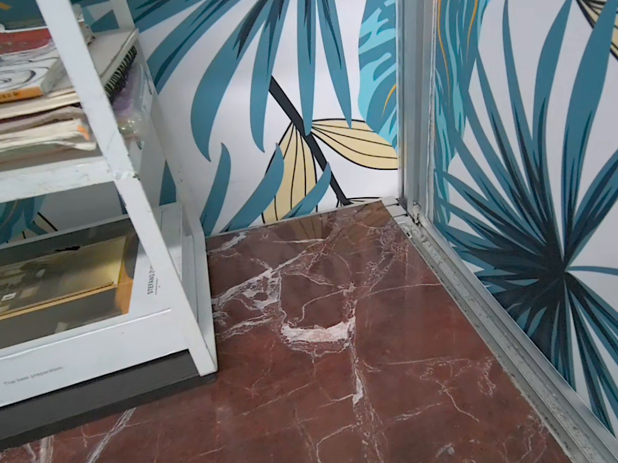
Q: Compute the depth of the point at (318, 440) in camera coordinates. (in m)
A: 0.269
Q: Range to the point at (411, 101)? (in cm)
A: 48.9
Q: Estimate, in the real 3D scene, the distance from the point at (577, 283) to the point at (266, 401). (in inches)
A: 10.2
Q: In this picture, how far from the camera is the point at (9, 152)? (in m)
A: 0.221
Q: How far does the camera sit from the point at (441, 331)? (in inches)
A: 13.0
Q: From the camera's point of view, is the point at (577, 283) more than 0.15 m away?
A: Yes
